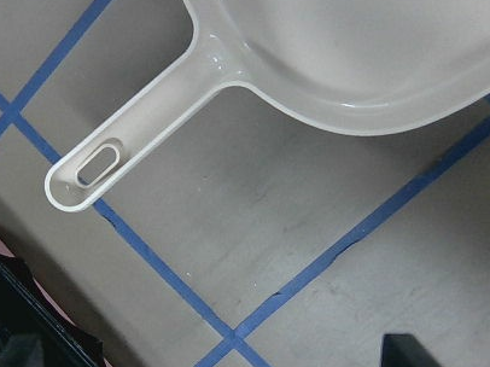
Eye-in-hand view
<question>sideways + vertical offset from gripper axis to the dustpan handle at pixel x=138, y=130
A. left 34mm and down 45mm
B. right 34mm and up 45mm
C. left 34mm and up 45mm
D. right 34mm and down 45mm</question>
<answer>C. left 34mm and up 45mm</answer>
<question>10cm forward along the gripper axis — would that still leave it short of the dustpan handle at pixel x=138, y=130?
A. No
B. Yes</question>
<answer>B. Yes</answer>
